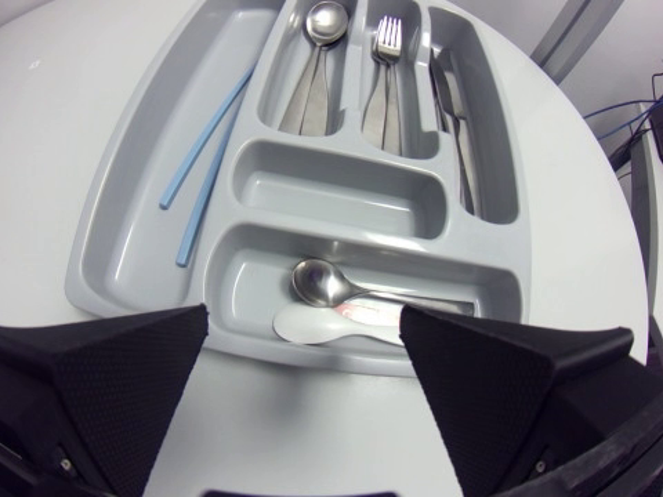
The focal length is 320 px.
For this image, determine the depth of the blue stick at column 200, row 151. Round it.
Around 8 in.
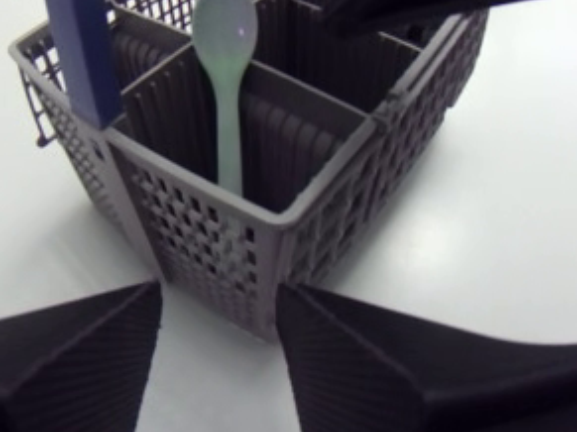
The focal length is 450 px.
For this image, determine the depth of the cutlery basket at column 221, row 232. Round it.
Around 6 in.
